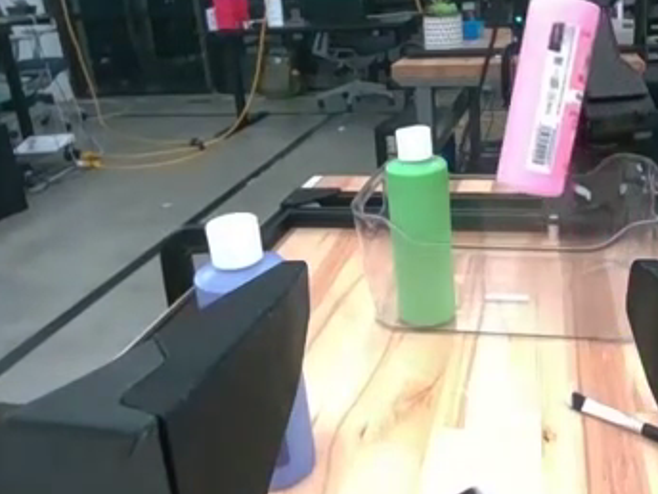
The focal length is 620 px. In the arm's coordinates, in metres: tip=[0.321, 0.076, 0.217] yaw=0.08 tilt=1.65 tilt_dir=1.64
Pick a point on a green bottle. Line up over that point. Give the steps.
Green bottle: pixel (419, 244)
Where the gripper would land: below the image
Offset right in the image ≈ -0.023 m
Offset up in the image ≈ 0.355 m
Image right, in the arm's axes = (cos(yaw), sin(yaw)) = (cos(0.08), sin(0.08)) = (0.997, 0.080)
Image up, in the arm's axes = (-sin(yaw), cos(yaw)) = (-0.080, 0.997)
Move = offset right × image right + offset up × image up = -0.023 × (0.997, 0.080) + 0.355 × (-0.080, 0.997) = (-0.051, 0.352) m
Goal = tip + move = (0.321, 0.076) + (-0.051, 0.352) = (0.270, 0.428) m
Distance to move = √((-0.051)² + 0.352²) = 0.356 m
Lined up to begin with (within 0.02 m)? 0.356 ≥ 0.02, so no
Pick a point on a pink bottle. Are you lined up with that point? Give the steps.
Pink bottle: pixel (544, 89)
Where the gripper would land: below the image
Offset right in the image ≈ 0.071 m
Offset up in the image ≈ 0.324 m
Image right, in the arm's axes = (cos(yaw), sin(yaw)) = (cos(0.08), sin(0.08)) = (0.997, 0.080)
Image up, in the arm's axes = (-sin(yaw), cos(yaw)) = (-0.080, 0.997)
Move = offset right × image right + offset up × image up = 0.071 × (0.997, 0.080) + 0.324 × (-0.080, 0.997) = (0.045, 0.329) m
Goal = tip + move = (0.321, 0.076) + (0.045, 0.329) = (0.366, 0.405) m
Distance to move = √(0.045² + 0.329²) = 0.332 m
Lined up (within 0.02 m)? 0.332 ≥ 0.02, so no
